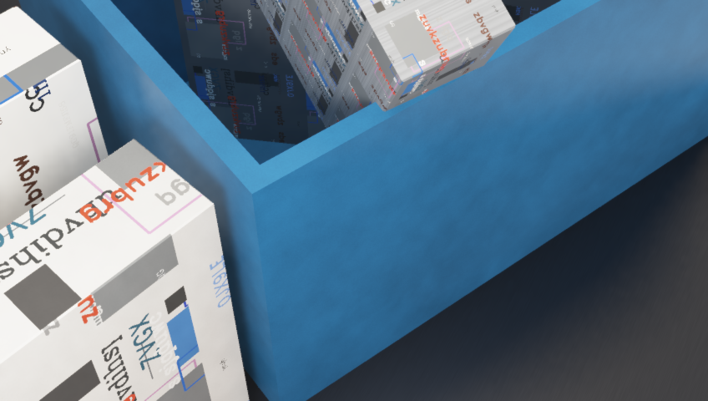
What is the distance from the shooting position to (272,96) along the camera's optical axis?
74.8 centimetres

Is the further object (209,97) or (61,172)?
(209,97)

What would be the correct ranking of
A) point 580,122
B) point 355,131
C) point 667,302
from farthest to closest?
point 667,302 → point 580,122 → point 355,131

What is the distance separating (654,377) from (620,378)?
22mm

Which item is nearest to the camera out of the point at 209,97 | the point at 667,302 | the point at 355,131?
the point at 355,131

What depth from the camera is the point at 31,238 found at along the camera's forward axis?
47.2 cm

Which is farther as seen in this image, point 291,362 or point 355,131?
point 291,362

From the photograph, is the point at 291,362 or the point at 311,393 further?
the point at 311,393

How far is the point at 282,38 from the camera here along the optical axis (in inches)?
24.36

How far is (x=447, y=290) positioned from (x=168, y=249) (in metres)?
0.251

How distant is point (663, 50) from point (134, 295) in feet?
1.200

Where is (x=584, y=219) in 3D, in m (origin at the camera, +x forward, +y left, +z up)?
(0.744, -0.165, -0.013)

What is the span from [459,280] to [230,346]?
0.175m

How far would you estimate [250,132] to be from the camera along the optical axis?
0.782m

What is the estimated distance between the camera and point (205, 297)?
20.79 inches

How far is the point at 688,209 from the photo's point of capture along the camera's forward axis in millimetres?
749

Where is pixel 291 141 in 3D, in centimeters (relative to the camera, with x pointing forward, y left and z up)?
(78.4, 4.7, 4.4)

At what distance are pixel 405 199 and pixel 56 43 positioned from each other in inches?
8.19

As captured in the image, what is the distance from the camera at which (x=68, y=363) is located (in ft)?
1.540

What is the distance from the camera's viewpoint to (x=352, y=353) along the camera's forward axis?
2.142 feet

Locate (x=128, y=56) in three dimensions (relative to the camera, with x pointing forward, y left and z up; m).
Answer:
(0.538, 0.117, 0.075)

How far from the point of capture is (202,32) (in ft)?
2.326

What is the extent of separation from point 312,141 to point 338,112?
0.295 feet
